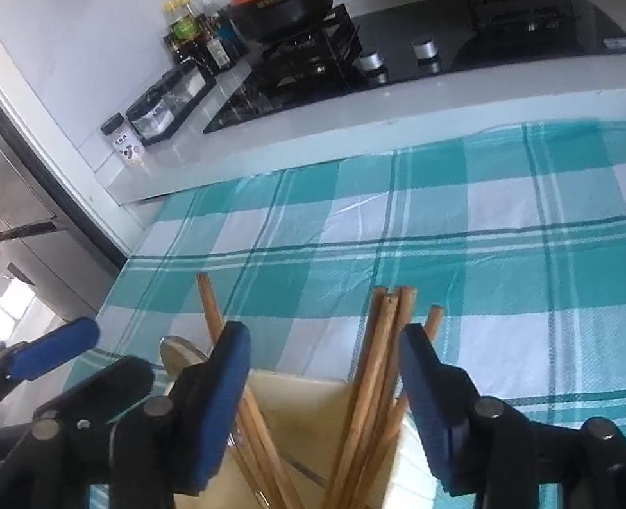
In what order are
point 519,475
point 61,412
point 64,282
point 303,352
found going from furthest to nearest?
point 64,282, point 303,352, point 61,412, point 519,475

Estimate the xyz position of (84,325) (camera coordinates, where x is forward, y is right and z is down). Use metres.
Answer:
(0.193, -0.128, 0.042)

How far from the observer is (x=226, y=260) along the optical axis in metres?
0.509

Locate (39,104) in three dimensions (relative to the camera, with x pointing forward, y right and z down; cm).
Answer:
(59.4, -53.9, -28.1)

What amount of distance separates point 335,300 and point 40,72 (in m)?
0.723

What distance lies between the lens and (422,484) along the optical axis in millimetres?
198

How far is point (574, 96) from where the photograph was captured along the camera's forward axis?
0.363 meters

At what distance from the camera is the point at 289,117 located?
0.591 metres

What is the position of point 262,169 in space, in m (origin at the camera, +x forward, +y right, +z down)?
(0.599, -0.079, -0.130)

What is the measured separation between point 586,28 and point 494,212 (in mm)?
381

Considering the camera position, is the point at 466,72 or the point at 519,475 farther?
the point at 466,72

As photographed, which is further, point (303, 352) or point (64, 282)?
point (64, 282)

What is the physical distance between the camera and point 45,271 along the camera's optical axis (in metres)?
1.200

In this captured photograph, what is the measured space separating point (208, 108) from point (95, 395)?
0.783 metres

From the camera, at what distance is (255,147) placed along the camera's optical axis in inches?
22.50

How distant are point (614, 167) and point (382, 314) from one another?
0.362m

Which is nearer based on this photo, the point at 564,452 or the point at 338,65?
the point at 564,452

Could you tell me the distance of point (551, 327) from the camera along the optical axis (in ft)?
0.909

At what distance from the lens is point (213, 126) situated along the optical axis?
690 mm

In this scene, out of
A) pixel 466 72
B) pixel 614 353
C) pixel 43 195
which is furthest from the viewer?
pixel 43 195

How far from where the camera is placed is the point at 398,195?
0.453 m

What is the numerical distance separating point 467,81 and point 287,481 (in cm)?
49.6

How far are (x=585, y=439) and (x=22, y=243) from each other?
1464 mm
